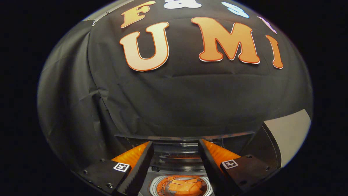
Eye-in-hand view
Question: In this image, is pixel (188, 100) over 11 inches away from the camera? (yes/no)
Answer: Yes

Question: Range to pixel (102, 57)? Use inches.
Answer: The camera is 19.3 inches from pixel (102, 57).

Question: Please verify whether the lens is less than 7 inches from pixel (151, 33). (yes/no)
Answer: No

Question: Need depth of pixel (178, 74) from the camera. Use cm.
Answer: I'd estimate 49.8 centimeters.

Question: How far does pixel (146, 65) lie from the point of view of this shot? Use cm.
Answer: Roughly 50.1 centimeters from the viewpoint.

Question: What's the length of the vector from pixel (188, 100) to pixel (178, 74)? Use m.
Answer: Roughly 0.186 meters.

